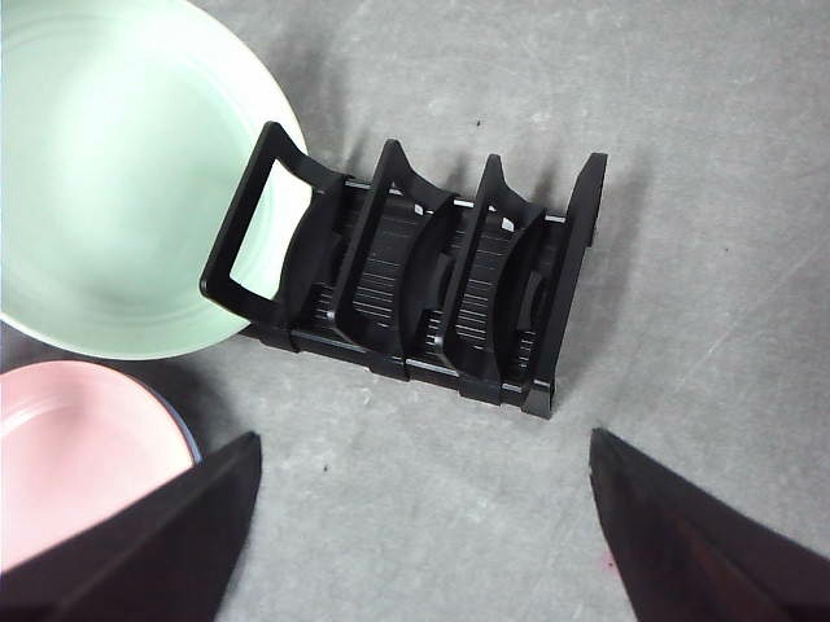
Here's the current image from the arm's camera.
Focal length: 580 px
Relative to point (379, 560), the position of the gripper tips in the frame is higher.
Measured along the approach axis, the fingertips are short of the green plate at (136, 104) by 24.4 cm.
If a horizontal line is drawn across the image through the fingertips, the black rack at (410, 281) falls above it.
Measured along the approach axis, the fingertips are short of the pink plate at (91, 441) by 20.7 cm.
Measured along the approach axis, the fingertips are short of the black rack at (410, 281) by 21.0 cm.
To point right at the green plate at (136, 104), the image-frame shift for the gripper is up.
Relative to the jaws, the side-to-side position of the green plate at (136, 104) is 16.2 cm left.
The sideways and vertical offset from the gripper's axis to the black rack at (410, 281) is 0.9 cm left and 3.3 cm down.
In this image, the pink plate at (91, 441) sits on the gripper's left.
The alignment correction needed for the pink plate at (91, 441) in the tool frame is 20.8 cm left and 13.6 cm down.
